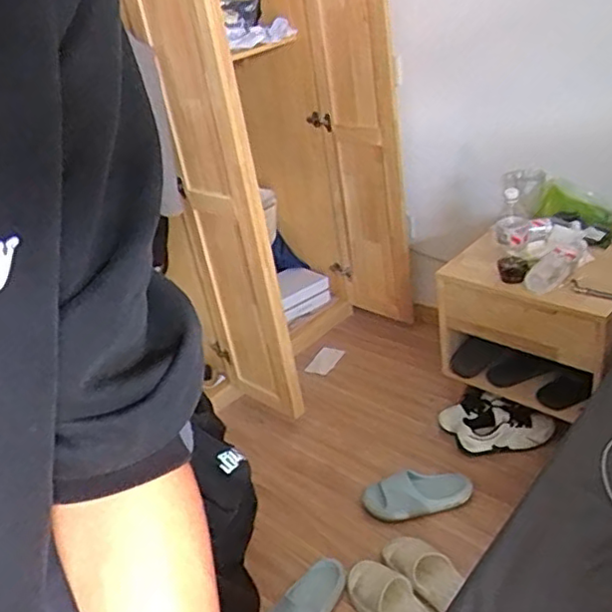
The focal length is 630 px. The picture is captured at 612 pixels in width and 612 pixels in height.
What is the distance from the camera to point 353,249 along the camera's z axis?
2.262 metres

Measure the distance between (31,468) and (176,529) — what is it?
0.330 ft

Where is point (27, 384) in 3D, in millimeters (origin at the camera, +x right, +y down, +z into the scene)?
(-112, 32, 254)

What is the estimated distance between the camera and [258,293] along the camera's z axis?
174.2 centimetres

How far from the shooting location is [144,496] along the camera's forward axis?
13.77 inches

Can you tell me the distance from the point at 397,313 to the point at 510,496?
801 millimetres

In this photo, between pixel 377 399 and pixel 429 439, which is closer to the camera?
pixel 429 439

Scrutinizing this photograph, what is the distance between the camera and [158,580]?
33.7cm

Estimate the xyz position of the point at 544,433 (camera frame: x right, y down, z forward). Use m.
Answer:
(0.608, 0.324, 1.604)

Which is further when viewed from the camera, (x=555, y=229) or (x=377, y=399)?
(x=377, y=399)

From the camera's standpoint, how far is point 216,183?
164.3cm

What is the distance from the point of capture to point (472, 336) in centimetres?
162.8

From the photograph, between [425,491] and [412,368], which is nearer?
[425,491]

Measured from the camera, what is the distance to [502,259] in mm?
1466

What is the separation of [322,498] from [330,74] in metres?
1.382

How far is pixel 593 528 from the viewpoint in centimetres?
95.7

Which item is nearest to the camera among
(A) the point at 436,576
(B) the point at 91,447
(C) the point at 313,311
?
(B) the point at 91,447

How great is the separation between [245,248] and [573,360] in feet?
2.805

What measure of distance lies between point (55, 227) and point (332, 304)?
2159mm

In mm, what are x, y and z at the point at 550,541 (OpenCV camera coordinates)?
(371, 357, 954)

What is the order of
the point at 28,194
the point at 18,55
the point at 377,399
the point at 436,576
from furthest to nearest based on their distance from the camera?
the point at 377,399 > the point at 436,576 > the point at 28,194 > the point at 18,55

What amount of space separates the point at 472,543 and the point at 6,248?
1440 millimetres

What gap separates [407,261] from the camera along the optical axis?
2088 millimetres
